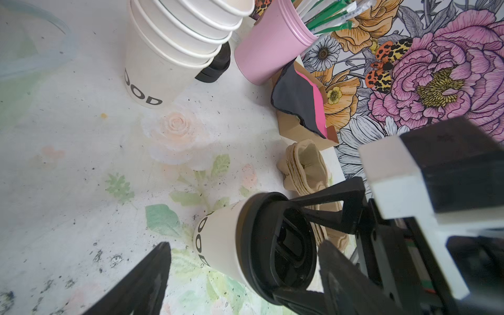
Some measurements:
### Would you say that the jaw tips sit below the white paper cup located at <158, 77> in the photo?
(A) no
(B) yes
(B) yes

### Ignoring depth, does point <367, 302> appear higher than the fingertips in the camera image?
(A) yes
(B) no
(B) no

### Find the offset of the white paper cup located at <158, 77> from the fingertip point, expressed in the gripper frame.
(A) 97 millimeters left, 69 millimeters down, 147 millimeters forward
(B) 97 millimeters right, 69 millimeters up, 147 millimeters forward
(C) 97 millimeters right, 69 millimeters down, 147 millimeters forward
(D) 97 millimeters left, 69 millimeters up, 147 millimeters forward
(D) 97 millimeters left, 69 millimeters up, 147 millimeters forward

